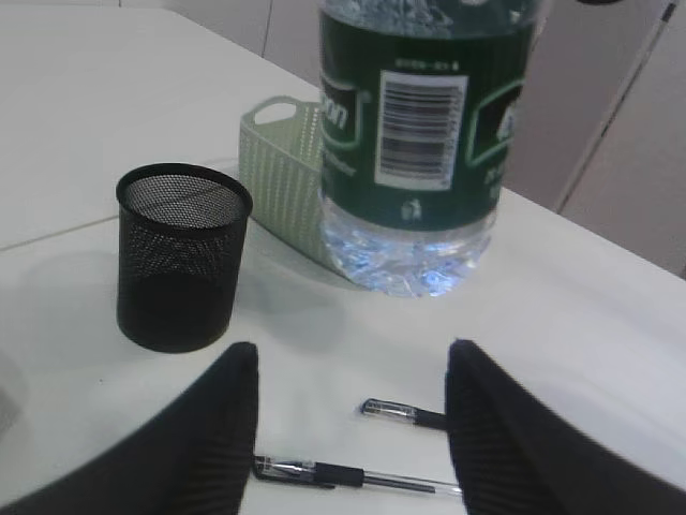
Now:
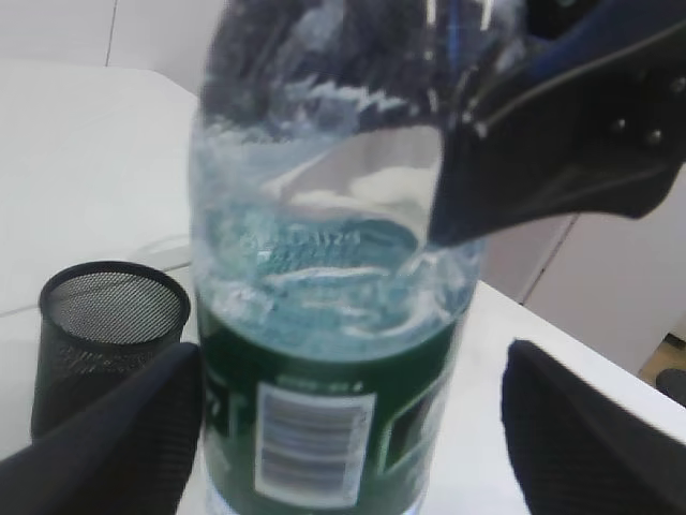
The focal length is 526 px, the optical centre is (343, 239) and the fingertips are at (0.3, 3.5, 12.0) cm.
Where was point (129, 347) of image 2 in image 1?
[199, 231]
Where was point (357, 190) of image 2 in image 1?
out of view
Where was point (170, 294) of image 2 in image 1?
[232, 193]
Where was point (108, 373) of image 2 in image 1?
[181, 274]
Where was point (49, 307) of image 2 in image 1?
[125, 198]
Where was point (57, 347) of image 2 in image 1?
[133, 228]
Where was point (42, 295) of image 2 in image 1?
[117, 190]
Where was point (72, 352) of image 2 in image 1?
[146, 234]
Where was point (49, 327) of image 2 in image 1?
[126, 213]
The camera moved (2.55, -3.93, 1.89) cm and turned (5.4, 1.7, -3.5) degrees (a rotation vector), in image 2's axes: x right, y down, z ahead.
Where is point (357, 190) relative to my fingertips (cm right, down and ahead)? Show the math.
Same point in image 1: out of view, so can't triangulate
Depth by eye ~ 10.0 cm
Right of the camera = (x - centre x) * depth / focal length = (357 - 343) * 10.0 / 526 = 0.3 cm
Down from the camera = (y - centre y) * depth / focal length = (190 - 239) * 10.0 / 526 = -0.9 cm
Offset = (right, down, depth) - fingertips = (0.3, -0.9, 10.0) - (0.3, 3.5, 12.0) = (0.0, -4.4, -2.0) cm
Between the fingers? no
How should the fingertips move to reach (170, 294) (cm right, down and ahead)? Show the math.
Same point in image 1: (232, 193)
Lens distortion: small
Without the rotation = (232, 193) rotated by (-5.4, -1.7, 3.5) degrees = (218, 235)
Disparity in y = 235 - 294 = -59 px
Pixels from centre = 235 - 239 = -4 px
Depth = (focal length * move down - pixels from centre * move ahead) / disparity = (526 * (-3.93) - (-4) * 1.89) / (-59) = (-2067.18 - (-7.56)) / (-59) = -2059.62 / (-59) = 34.9 cm
Right of the camera = (x - centre x) * depth / focal length = (170 - 343) * 34.9 / 526 = -11.5 cm
Down from the camera = (y - centre y) * depth / focal length = (294 - 239) * 34.9 / 526 = 3.6 cm
Offset = (right, down, depth) - fingertips = (-11.5, 3.6, 34.9) - (0.3, 3.5, 12.0) = (-11.8, 0.1, 22.9) cm
Between the fingers? no
